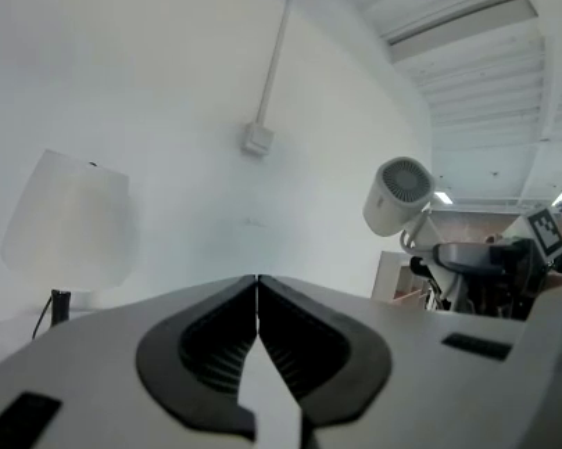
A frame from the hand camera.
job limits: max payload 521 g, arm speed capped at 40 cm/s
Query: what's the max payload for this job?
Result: 521 g
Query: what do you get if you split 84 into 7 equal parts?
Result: each part is 12.
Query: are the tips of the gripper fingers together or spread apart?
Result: together
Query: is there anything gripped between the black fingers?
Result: nothing that can be seen
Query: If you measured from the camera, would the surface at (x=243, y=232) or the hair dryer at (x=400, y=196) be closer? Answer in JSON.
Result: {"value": "hair dryer at (x=400, y=196)"}
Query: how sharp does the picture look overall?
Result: soft and a bit blurry
